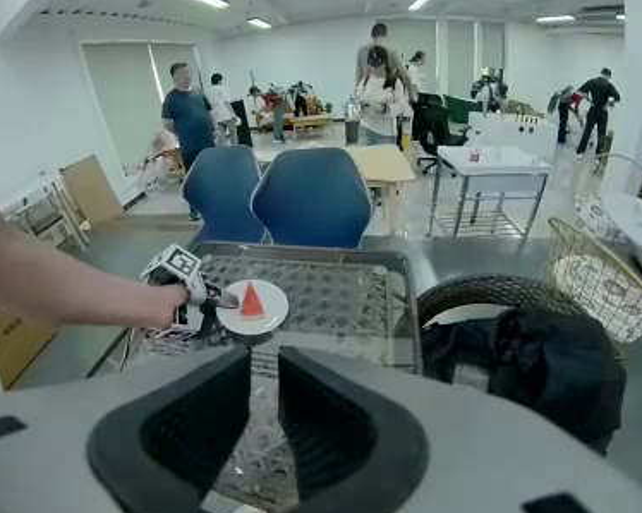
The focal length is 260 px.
[request] how far away is the spot at pixel (242,52) from the camera in this shot
1) 4.71 m
2) 2.76 m
[reply] 1
[request] Work out how far the spot at pixel (416,162) is from the camera's viewpoint.
1) 3.74 m
2) 5.95 m
[reply] 1
[request] The spot at pixel (417,36) and the spot at pixel (52,199): which is further from the camera?
1) the spot at pixel (52,199)
2) the spot at pixel (417,36)
[reply] 2
[request] Find the depth of the spot at pixel (40,102).
1) 1.54 m
2) 2.33 m
3) 5.32 m
4) 3.52 m
[reply] 1
[request] I'd like to know which is nearer the camera: the spot at pixel (157,102) or the spot at pixel (206,6).
1) the spot at pixel (206,6)
2) the spot at pixel (157,102)
[reply] 1
